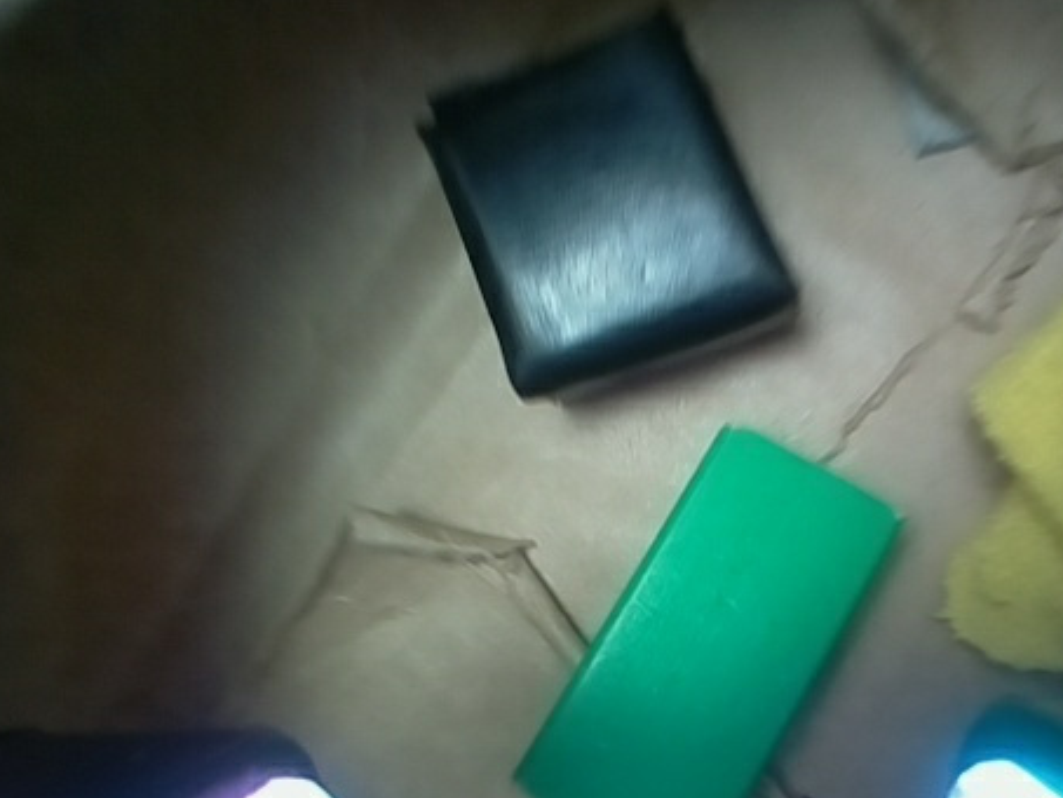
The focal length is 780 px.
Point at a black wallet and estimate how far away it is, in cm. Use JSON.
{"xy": [618, 242], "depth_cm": 11.0}
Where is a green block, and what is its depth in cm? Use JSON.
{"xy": [655, 745], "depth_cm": 10.8}
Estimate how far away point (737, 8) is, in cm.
12.4
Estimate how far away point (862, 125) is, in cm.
12.0
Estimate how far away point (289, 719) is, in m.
0.140
